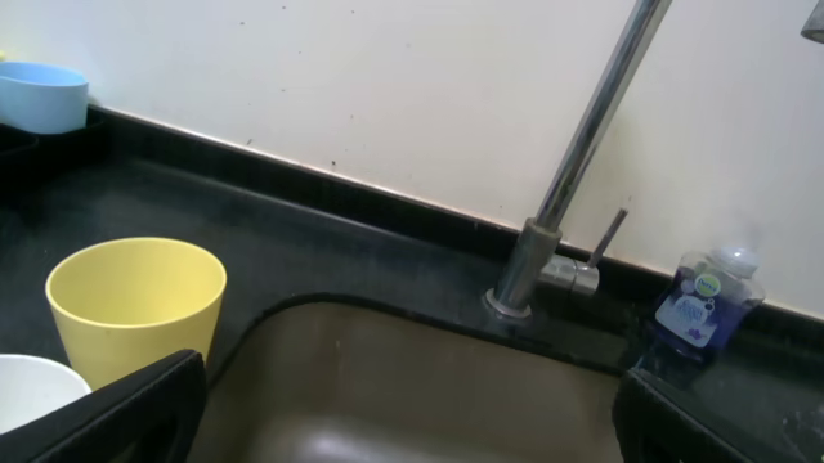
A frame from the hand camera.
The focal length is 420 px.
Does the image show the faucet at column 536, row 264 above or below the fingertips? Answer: above
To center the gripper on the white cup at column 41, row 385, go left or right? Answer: left
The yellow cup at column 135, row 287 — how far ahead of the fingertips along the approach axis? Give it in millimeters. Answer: 134 mm
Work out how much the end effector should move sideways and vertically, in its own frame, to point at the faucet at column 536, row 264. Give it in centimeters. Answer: 12.1 cm right, 14.9 cm down
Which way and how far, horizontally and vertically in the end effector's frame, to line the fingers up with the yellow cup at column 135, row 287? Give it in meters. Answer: 0.168 m left, 0.070 m down
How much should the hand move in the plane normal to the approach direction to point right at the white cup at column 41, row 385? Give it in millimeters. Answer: 178 mm left, 82 mm down
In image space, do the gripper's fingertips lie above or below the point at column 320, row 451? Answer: above
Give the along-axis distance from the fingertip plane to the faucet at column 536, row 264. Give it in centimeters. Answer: 29.2 cm
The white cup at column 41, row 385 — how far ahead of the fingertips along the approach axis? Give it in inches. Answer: 2.7 in
